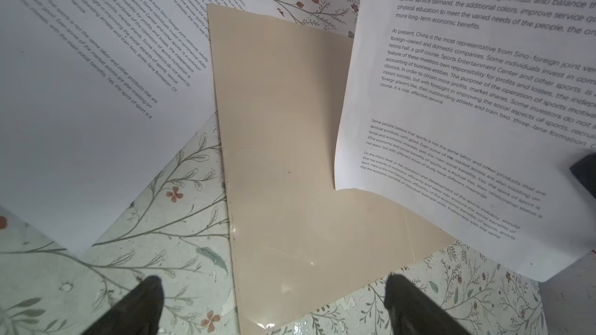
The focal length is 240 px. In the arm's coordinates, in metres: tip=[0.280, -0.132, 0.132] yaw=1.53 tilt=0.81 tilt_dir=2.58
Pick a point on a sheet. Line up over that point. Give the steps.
Sheet: at (492, 78)
Going straight down, the gripper lands at: (205, 247)
Gap right in the image ≈ 0.153 m
Gap up in the image ≈ 0.111 m
Image right, in the arm's axes = (cos(yaw), sin(yaw)) = (cos(1.53), sin(1.53)) = (0.041, 0.999)
Image up, in the arm's axes = (-sin(yaw), cos(yaw)) = (-0.999, 0.041)
Move = gap right · image right + gap up · image up = 0.153 · (0.041, 0.999) + 0.111 · (-0.999, 0.041) = (-0.105, 0.157) m
Goal = tip + move = (0.280, -0.132) + (-0.105, 0.157) = (0.175, 0.025) m
Distance to move = √((-0.105)² + 0.157²) = 0.189 m
Lined up before the move (within 0.02 m)? 0.189 ≥ 0.02, so no
